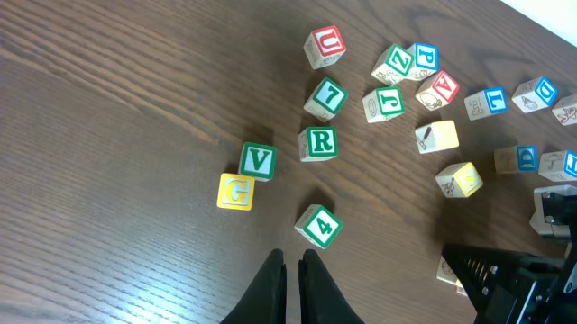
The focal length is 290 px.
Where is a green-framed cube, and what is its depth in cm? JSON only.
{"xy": [257, 163], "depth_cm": 26.7}
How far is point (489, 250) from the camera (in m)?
0.264
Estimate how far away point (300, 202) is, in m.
0.304
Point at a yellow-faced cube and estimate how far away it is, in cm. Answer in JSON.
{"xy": [237, 184], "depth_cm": 26.1}
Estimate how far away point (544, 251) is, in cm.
37.3
